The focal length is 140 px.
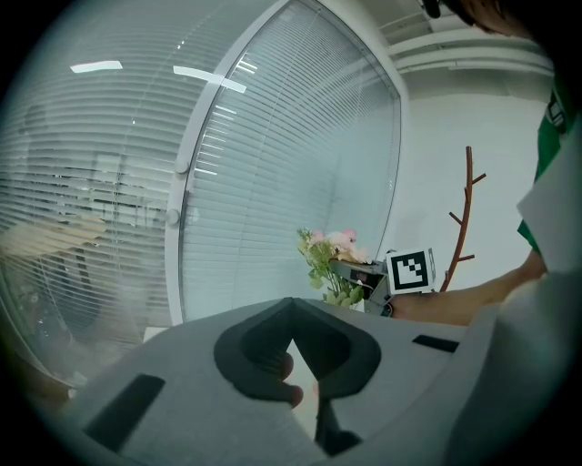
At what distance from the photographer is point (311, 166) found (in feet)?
1.39

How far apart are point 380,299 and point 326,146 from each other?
487 mm

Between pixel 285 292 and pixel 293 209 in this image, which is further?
pixel 285 292

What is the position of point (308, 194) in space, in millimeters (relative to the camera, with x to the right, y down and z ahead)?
(56, -129, 447)

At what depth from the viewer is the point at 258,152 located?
329 millimetres

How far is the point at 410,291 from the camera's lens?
15.8cm

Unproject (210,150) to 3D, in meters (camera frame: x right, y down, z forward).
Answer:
(-0.191, -0.194, 0.267)

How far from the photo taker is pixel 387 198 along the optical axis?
79.6cm

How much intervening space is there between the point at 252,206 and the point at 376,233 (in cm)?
80.0

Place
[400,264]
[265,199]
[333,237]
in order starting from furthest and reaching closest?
1. [265,199]
2. [333,237]
3. [400,264]

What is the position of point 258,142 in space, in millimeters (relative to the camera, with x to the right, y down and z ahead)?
(-88, -240, 321)

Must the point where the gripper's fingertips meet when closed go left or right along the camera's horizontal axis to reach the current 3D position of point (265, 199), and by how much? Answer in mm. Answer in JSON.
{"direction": "left", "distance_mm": 83}

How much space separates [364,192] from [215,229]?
2.151 feet

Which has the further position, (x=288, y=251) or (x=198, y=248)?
(x=288, y=251)

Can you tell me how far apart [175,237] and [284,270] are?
34.3 centimetres

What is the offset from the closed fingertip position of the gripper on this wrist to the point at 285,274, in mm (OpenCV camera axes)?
(-32, 96, 369)

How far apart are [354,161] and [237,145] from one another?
47.8 cm

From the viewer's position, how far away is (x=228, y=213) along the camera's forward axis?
33.1 cm

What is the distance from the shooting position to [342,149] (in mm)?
478

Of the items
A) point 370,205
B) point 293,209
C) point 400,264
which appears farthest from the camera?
point 370,205

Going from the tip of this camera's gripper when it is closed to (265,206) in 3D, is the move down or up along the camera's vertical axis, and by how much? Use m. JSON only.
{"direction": "up", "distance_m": 0.129}

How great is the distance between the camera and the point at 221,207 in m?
0.32

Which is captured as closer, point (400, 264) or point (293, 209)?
point (400, 264)

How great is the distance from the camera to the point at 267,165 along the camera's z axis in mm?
351

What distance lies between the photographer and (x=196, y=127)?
220 millimetres

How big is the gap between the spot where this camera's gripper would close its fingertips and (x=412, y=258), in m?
0.18

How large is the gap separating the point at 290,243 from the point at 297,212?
10.6cm
